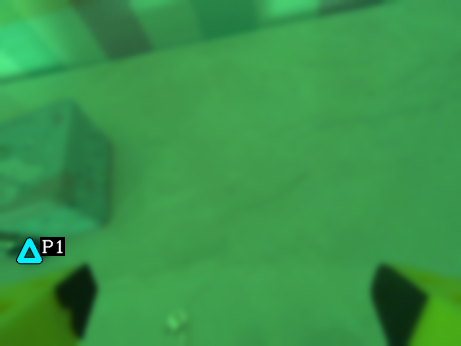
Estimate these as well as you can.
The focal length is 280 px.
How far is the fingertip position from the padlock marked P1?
From the end effector fingertips to the padlock marked P1 it is 0.276 meters.
